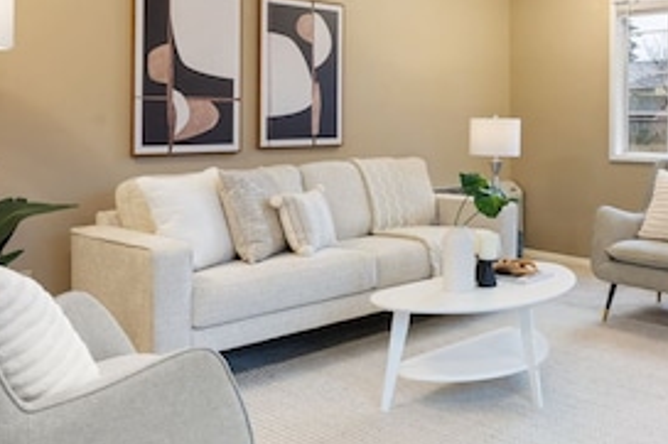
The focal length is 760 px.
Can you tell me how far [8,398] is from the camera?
5.82 ft

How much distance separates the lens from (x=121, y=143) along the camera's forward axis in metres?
4.17

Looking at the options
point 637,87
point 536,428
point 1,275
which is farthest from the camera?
point 637,87

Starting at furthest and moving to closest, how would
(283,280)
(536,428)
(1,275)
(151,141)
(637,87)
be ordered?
(637,87) → (151,141) → (283,280) → (536,428) → (1,275)

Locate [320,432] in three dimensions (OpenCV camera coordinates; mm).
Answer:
(-20, 739, 2890)

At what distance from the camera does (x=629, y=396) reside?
9.76ft

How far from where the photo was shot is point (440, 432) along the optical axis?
2.80 metres

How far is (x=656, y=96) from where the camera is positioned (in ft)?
16.2

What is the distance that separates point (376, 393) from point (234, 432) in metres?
1.23

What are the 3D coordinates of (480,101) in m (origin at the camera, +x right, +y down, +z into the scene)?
(1.13, -0.93, 5.69)

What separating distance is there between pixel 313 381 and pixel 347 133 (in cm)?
198

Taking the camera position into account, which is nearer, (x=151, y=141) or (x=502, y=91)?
(x=151, y=141)

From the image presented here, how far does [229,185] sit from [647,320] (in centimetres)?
231

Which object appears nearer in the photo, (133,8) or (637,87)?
(133,8)

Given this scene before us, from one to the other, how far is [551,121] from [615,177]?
71 cm

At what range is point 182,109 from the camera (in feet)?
14.1

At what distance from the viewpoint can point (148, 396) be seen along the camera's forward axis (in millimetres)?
1922

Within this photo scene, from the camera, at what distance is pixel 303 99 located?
4.72 m

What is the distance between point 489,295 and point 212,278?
46.8 inches

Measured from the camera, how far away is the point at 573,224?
5490 mm

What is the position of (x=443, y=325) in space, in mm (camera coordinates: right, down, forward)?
(615, 554, 4197)

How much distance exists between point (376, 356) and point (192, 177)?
1.25m

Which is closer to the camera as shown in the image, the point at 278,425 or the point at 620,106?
the point at 278,425
